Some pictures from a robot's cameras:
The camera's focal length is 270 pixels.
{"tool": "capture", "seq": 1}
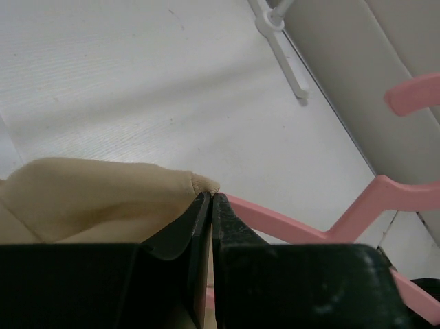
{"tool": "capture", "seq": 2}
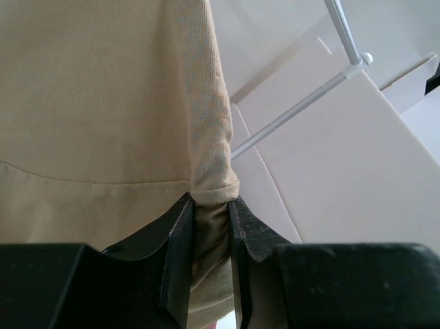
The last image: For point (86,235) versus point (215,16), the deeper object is point (215,16).
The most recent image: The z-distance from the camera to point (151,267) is 2.4 in.
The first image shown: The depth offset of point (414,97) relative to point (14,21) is -7.3 in.
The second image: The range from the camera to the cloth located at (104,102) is 6.9 in.
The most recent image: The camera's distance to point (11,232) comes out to 7.3 in.
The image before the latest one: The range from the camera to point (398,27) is 20.3 in.
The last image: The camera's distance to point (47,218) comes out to 7.0 in.
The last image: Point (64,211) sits 6.9 in from the camera.
